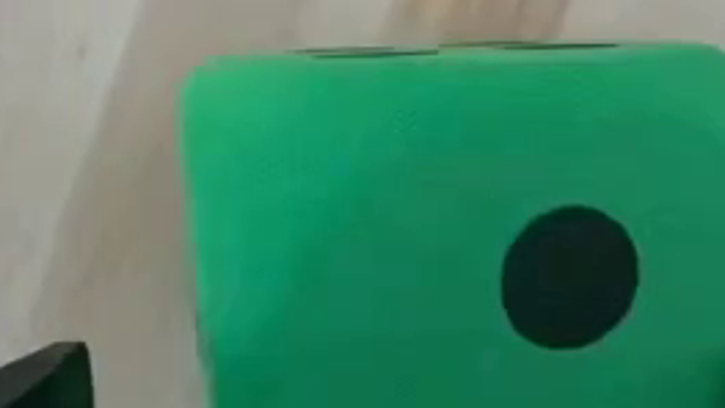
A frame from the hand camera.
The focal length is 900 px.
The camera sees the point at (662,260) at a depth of 108 millimeters.
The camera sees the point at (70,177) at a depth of 174 millimeters.
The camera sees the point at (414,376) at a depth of 103 millimeters.
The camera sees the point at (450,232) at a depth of 102 millimeters.
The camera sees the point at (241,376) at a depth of 100 millimeters.
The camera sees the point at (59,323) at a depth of 178 millimeters.
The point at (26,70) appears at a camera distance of 170 millimeters.
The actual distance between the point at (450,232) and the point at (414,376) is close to 17 millimeters.
